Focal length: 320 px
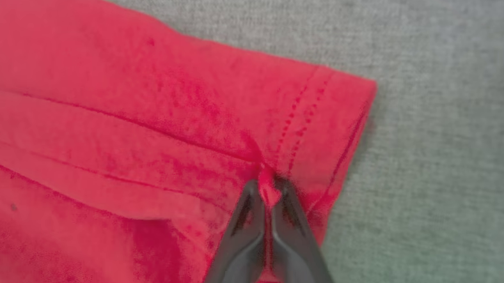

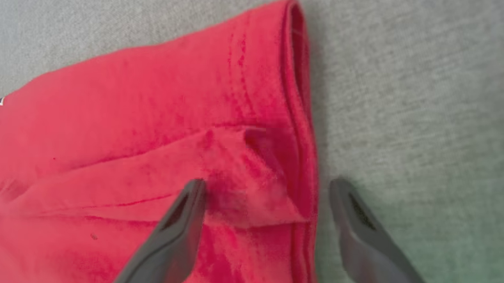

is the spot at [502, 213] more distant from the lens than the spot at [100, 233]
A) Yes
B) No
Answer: B
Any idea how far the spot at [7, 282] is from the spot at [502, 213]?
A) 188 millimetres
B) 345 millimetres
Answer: B
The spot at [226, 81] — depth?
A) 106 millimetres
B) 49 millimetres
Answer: A
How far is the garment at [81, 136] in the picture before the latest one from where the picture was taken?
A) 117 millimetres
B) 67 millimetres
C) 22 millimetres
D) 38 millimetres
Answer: A
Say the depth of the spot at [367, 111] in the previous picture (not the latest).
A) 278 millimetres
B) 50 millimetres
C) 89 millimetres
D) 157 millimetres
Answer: C
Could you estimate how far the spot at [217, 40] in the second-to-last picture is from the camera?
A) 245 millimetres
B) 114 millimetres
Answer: B
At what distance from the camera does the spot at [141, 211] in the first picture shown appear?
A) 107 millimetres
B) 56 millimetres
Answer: A
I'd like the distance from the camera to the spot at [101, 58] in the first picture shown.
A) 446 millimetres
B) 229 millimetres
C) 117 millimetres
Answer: C
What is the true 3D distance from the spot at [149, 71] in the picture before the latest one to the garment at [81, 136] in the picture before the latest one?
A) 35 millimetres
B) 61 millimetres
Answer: A
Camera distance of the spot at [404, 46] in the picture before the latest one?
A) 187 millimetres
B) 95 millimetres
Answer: B
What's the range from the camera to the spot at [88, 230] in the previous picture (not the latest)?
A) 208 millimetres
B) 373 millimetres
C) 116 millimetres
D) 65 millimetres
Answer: C
